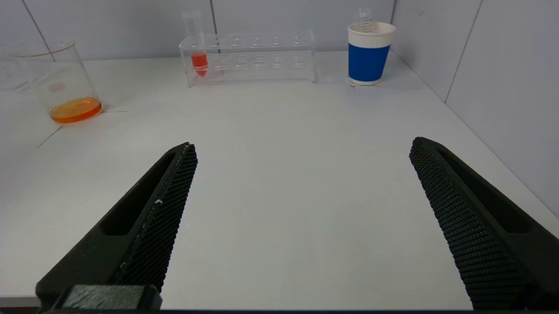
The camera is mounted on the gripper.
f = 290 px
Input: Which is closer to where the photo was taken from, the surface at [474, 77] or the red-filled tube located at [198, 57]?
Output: The surface at [474, 77].
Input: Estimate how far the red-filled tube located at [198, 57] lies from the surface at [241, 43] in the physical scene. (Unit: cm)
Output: 18.4 centimetres.
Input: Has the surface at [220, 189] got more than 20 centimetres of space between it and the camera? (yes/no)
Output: Yes.
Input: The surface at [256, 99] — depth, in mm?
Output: 477 millimetres.
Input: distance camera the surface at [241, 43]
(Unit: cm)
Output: 66.3 centimetres.
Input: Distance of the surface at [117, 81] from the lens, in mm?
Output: 561 millimetres.
